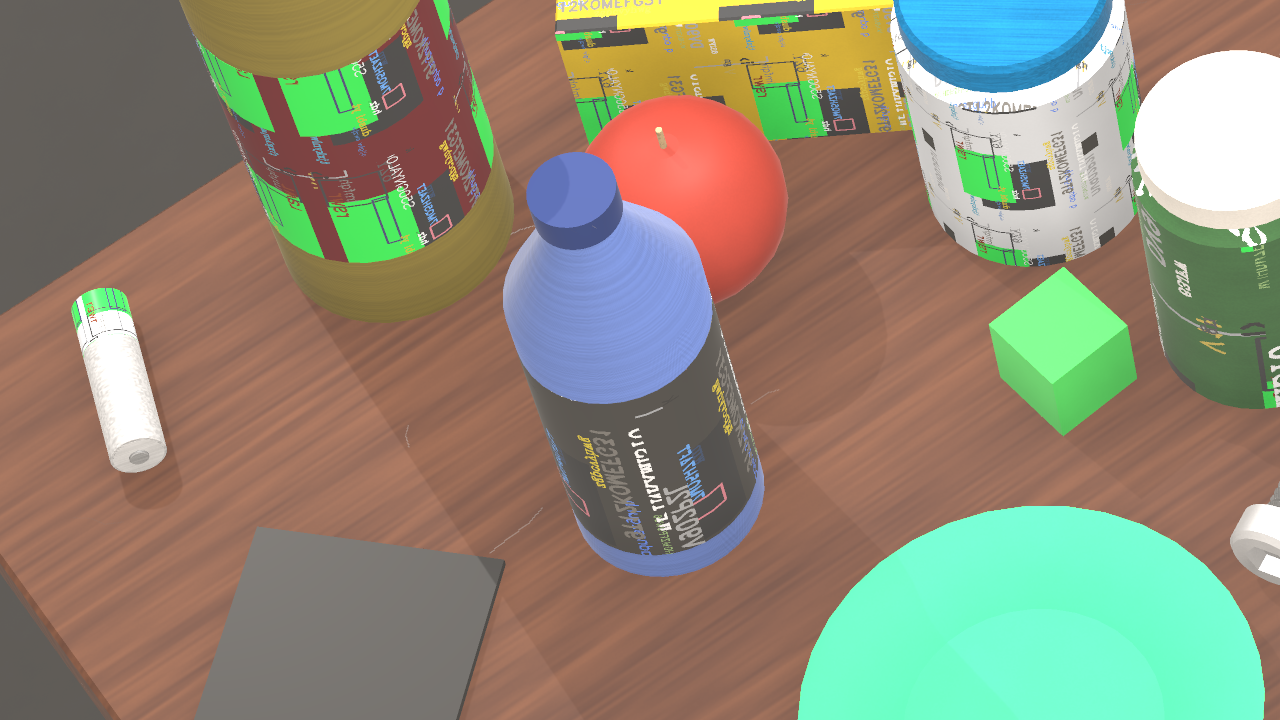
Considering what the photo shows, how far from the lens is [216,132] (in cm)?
260.8

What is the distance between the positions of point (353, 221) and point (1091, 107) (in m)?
0.267

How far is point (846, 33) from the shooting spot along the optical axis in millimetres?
2032

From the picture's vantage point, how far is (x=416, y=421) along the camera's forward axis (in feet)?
6.727

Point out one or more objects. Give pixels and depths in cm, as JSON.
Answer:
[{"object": "battery", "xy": [119, 380], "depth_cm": 205.7}, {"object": "cube", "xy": [1063, 351], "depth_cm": 197.8}]

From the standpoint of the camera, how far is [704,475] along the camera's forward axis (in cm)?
195.4

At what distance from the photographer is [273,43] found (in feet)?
6.338

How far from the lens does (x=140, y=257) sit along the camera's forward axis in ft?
6.927

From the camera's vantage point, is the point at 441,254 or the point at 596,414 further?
the point at 441,254

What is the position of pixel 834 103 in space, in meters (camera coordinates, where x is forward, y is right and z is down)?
(2.069, 0.071, -0.093)

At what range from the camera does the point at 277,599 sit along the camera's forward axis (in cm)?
201.6

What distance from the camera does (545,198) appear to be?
6.090ft

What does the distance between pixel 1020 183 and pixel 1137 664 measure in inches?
6.97

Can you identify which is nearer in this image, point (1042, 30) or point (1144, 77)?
point (1042, 30)

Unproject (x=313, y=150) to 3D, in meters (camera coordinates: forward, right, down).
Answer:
(1.985, -0.114, -0.073)

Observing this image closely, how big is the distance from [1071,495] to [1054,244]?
0.314ft

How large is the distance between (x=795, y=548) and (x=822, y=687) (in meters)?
0.068

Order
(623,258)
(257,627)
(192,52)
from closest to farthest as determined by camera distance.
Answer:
1. (623,258)
2. (257,627)
3. (192,52)
